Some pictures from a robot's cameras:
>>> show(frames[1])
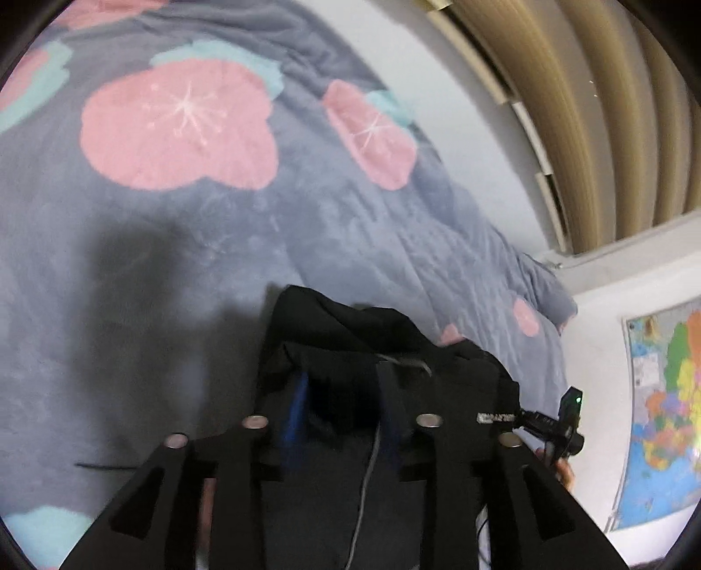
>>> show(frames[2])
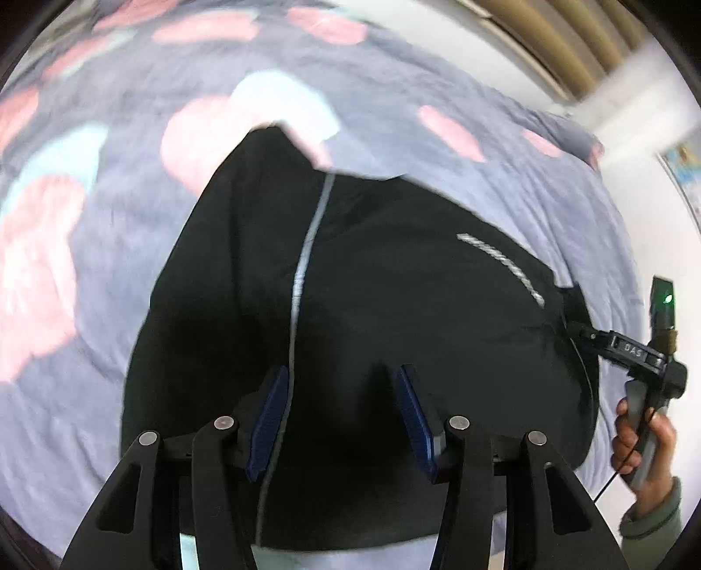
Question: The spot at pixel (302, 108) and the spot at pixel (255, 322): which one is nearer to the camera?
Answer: the spot at pixel (255, 322)

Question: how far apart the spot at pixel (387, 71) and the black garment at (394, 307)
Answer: 52.6 cm

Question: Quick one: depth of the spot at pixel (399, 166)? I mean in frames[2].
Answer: 31.2 cm

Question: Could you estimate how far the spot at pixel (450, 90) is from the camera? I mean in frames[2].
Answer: 46.0 cm

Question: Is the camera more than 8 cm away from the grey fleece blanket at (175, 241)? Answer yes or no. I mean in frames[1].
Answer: yes

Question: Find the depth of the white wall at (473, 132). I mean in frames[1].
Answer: 44.9 cm

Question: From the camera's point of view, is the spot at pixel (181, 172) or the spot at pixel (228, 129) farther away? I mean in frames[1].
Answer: the spot at pixel (228, 129)

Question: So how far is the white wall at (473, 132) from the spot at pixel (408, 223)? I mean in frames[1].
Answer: 29.1 cm

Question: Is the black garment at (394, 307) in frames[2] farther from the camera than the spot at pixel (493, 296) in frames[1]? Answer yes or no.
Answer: no

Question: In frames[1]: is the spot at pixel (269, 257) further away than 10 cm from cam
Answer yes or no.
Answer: yes

